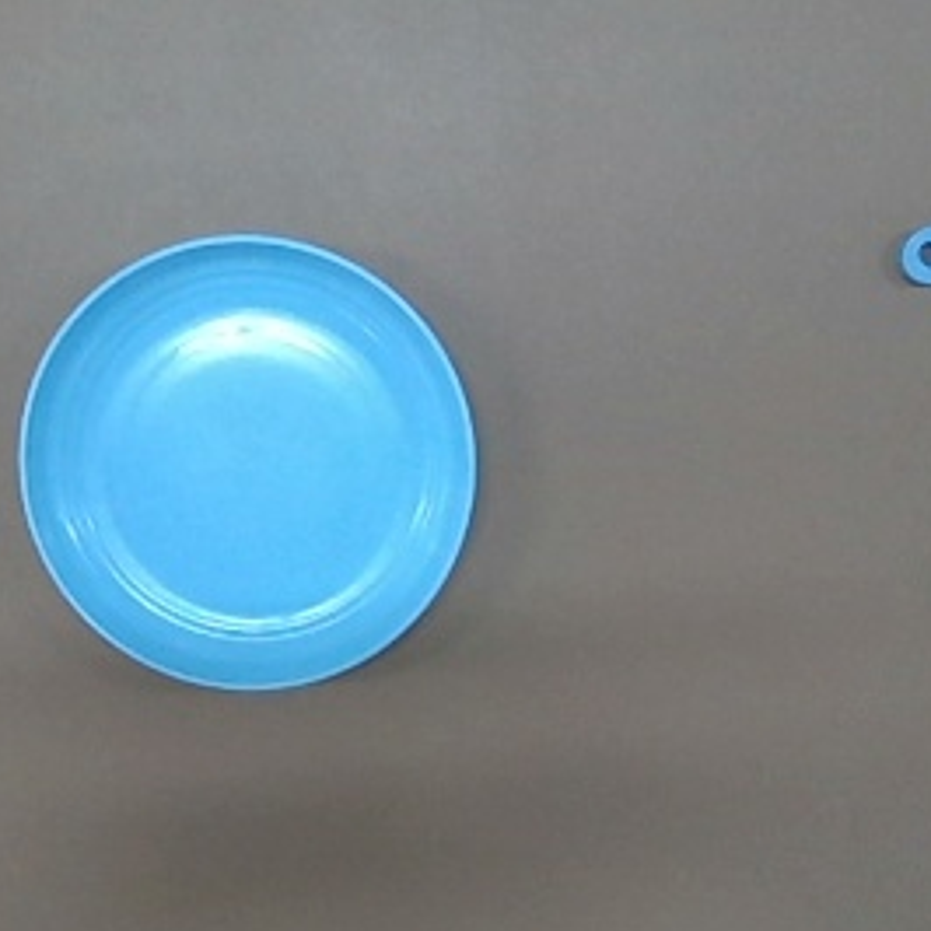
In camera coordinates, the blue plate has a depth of 60.1 centimetres.
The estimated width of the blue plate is 19.8 centimetres.
